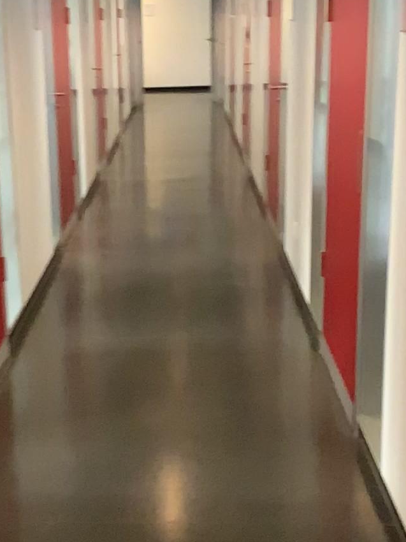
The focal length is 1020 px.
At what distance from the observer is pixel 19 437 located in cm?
392

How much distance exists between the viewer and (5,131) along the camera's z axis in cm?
477

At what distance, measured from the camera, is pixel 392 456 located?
129 inches

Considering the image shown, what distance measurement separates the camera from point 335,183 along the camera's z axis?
13.8 ft

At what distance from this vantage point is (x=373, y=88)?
3664mm

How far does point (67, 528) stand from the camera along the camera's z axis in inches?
127

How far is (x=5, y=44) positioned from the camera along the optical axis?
4.81m

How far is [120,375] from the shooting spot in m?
4.61

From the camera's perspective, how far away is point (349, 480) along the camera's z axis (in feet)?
11.6
